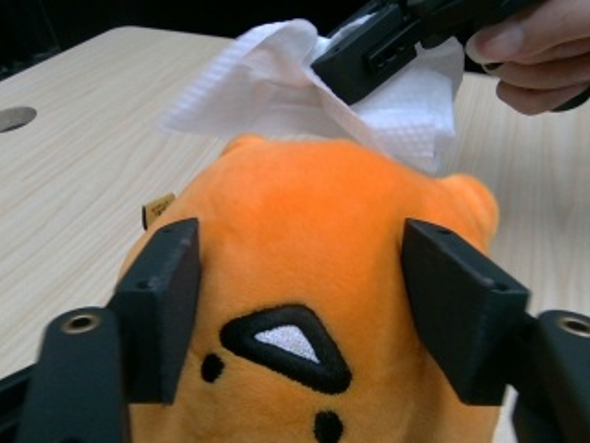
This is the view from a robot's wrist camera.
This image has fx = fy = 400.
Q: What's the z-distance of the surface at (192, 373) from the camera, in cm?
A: 8.5 centimeters.
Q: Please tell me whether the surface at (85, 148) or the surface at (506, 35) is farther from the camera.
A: The surface at (85, 148).
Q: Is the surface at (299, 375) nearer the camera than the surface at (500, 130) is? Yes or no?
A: Yes.
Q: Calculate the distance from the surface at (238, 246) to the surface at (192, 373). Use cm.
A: 2.9 centimeters.
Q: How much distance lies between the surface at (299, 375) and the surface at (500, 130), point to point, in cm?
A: 31.6 centimeters.
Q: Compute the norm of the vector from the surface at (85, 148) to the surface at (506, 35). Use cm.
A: 29.7 centimeters.
